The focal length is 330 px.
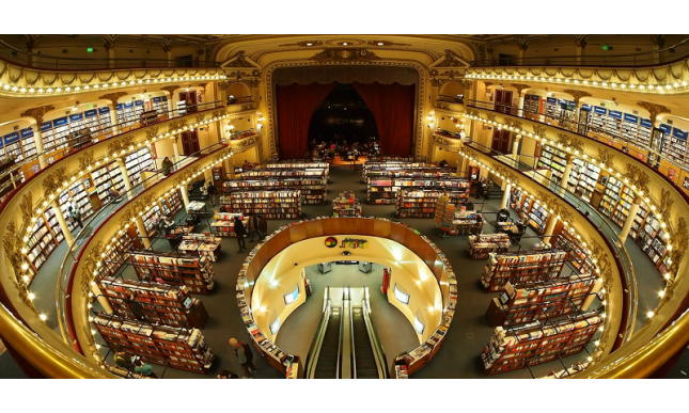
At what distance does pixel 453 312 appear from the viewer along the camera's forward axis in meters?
8.45

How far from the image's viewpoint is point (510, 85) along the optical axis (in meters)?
14.5

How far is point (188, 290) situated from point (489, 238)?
30.7ft

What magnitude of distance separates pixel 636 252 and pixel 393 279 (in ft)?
25.9

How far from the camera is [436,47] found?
15.6 m

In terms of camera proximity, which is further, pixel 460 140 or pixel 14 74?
pixel 460 140

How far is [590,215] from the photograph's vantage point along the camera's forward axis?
987 cm

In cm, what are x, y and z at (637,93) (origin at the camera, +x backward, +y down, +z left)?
(-747, -253, -655)

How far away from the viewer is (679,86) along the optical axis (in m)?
6.05

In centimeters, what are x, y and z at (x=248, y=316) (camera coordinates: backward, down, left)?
(-836, 276, 241)

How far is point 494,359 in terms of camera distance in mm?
7027

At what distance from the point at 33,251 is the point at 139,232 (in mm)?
3125

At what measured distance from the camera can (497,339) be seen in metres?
7.03

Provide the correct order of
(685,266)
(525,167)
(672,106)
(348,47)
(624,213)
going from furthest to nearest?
(348,47) > (525,167) > (624,213) > (672,106) > (685,266)

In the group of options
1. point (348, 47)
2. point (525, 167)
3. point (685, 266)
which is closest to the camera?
point (685, 266)

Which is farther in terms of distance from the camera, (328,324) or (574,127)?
(328,324)

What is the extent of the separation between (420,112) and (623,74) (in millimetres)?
11426

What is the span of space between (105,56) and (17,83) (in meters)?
6.02

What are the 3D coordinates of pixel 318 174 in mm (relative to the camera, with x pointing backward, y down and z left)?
(-14641, -1406, 1125)

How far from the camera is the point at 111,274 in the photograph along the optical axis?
956 cm

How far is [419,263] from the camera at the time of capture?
1199 cm

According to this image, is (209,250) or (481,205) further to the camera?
(481,205)

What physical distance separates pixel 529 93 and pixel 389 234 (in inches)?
356
